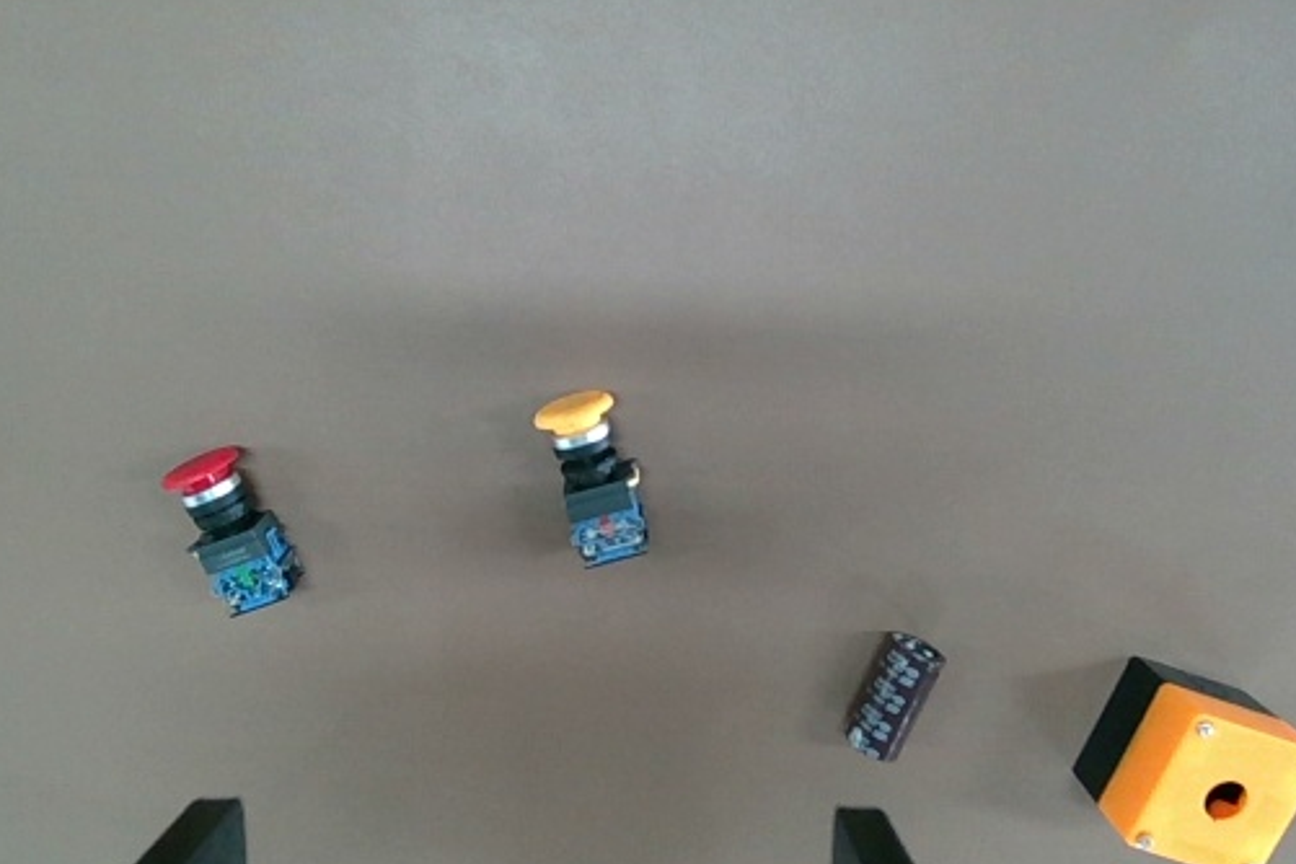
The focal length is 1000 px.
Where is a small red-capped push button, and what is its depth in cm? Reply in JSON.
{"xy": [208, 469], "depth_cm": 47.8}
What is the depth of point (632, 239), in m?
0.472
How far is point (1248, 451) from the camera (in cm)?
50.0
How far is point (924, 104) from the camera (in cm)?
45.5
